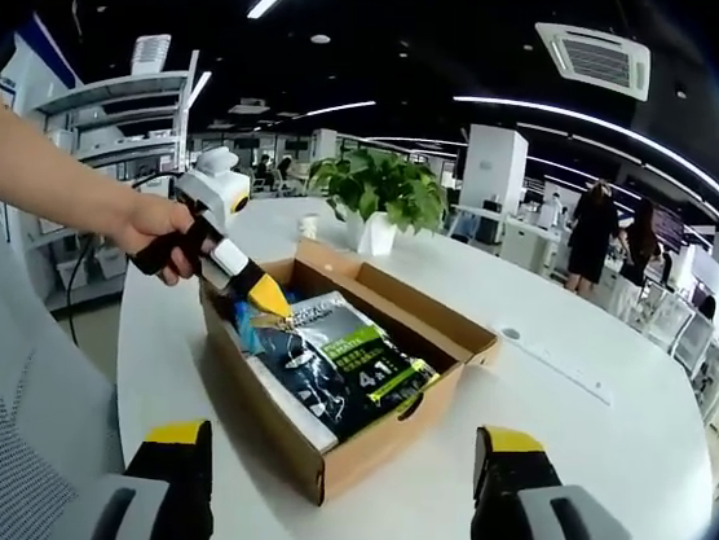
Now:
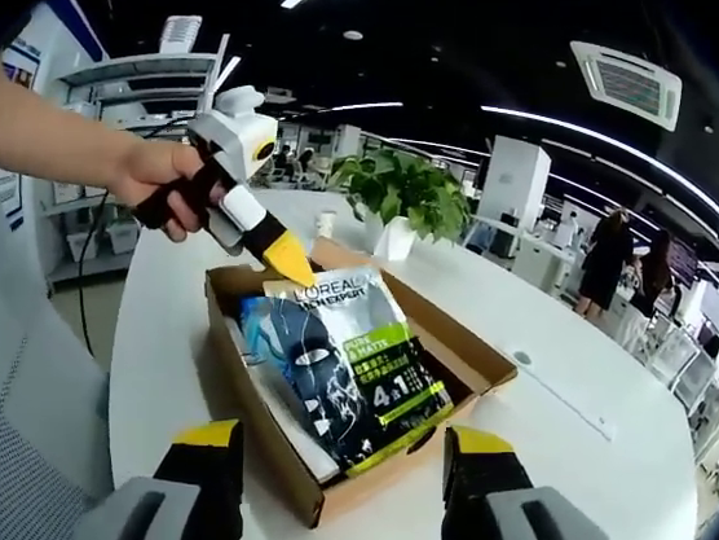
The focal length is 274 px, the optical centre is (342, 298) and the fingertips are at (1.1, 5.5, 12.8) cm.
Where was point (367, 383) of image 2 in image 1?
[351, 371]
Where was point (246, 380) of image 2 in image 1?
[247, 372]
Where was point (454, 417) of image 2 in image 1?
[440, 385]
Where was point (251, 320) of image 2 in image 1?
[245, 324]
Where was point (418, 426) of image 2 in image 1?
[409, 397]
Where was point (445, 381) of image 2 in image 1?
[426, 358]
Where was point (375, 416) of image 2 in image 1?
[365, 394]
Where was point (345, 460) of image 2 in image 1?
[343, 432]
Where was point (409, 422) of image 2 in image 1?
[400, 395]
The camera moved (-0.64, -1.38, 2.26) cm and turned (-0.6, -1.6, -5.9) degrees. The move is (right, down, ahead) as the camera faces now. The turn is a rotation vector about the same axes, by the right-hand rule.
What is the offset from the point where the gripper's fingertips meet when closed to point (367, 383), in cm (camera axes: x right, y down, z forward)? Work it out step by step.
Match in image 1: (351, 371)
Lens distortion: too large to triangulate
Depth: about 19.3 cm
Right of the camera: about 1.8 cm
Down from the camera: about 6.2 cm
Offset = (right, down, depth) - fingertips = (1.8, 6.2, 19.3) - (1.1, 5.5, 12.8) = (0.7, 0.7, 6.5) cm
Would closing now pinch that exact spot? no
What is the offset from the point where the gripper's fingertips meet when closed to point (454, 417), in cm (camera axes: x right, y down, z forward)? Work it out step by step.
Match in image 1: (440, 385)
Lens distortion: too large to triangulate
Depth: about 18.4 cm
Right of the camera: about 8.6 cm
Down from the camera: about 9.1 cm
Offset = (right, down, depth) - fingertips = (8.6, 9.1, 18.4) - (1.1, 5.5, 12.8) = (7.5, 3.6, 5.6) cm
Would closing now pinch that exact spot? no
